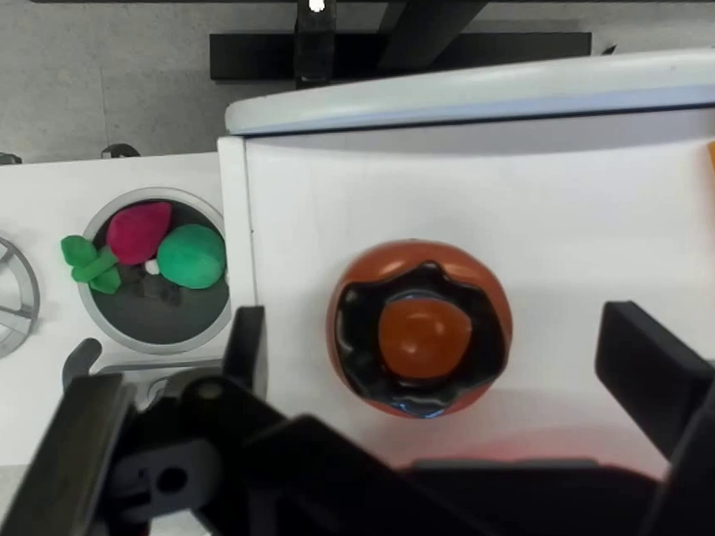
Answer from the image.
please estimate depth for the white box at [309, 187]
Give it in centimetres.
about 20.9 cm

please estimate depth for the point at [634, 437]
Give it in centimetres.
about 22.9 cm

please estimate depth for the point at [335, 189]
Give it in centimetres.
about 20.9 cm

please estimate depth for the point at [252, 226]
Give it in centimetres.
about 21.0 cm

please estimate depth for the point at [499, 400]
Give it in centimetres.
about 22.4 cm

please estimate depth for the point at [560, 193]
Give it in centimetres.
about 21.3 cm

